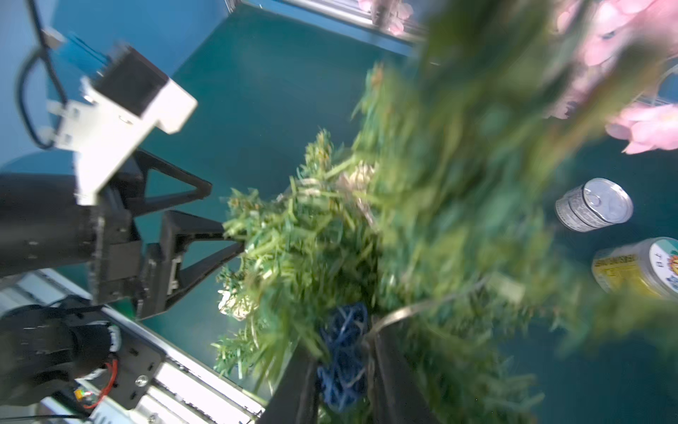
> How far does the surface at (65, 200) lie from the point of view of this shot in meters? Number only.
0.134
> How far away does the surface at (263, 141) sit from the point where this was shot in meters? Number only.
0.522
> Distance of the surface at (188, 334) from camera < 0.3 m? True or false?
false
